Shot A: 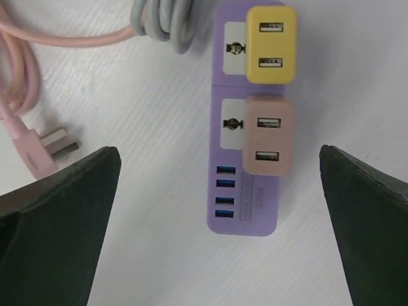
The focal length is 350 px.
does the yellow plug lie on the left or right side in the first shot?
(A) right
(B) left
(A)
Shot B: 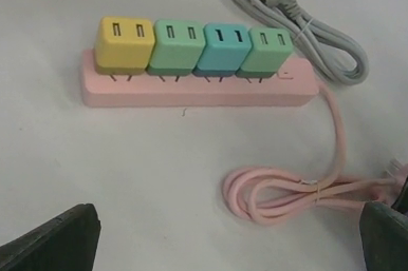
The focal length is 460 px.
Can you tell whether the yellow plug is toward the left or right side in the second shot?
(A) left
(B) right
(A)
